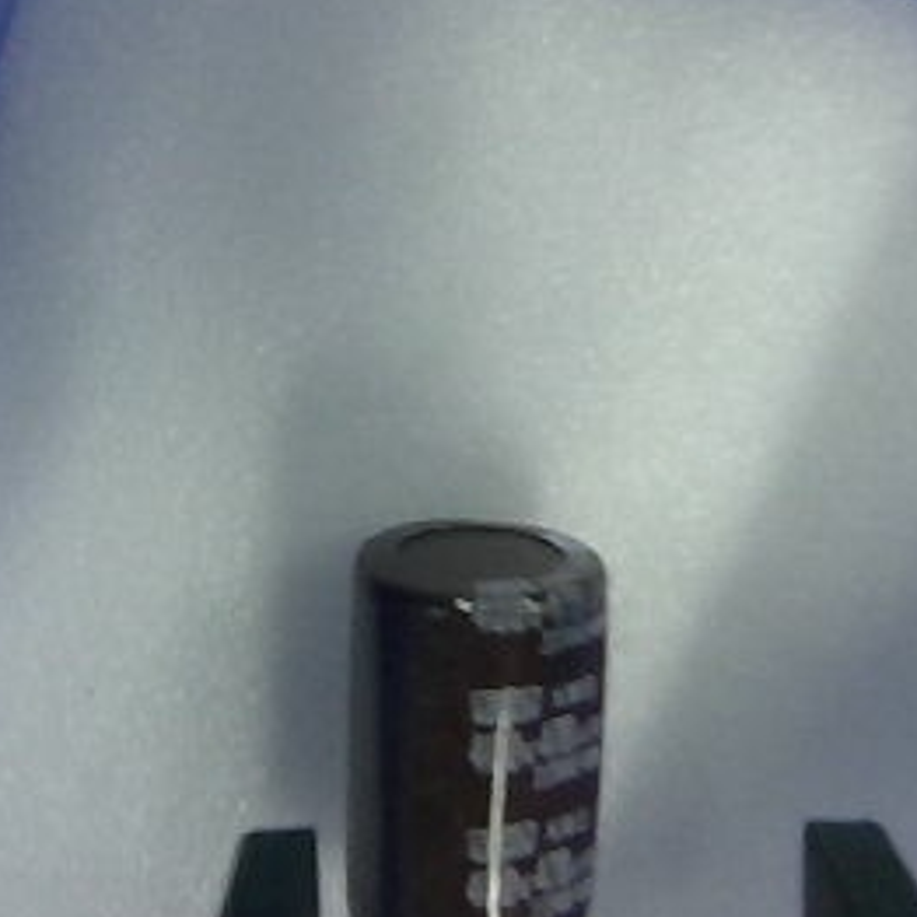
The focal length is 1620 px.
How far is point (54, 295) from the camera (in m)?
0.205
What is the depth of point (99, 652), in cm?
21.5
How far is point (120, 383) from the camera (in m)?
0.208
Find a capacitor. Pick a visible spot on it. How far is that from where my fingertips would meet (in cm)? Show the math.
Where the fingertips would meet: at (561, 916), depth ≈ 16.0 cm
Capacitor: at (481, 617), depth ≈ 17.9 cm
Ahead = object depth - fingertip depth = 17.9 - 16.0 = 1.9 cm
Right of the fingertips ≈ -0.8 cm
Down from the fingertips ≈ -2.6 cm
Total distance = √(ahead² + right² + down²) = √(1.9² + (-0.8)² + (-2.6)²) = 3.3 cm
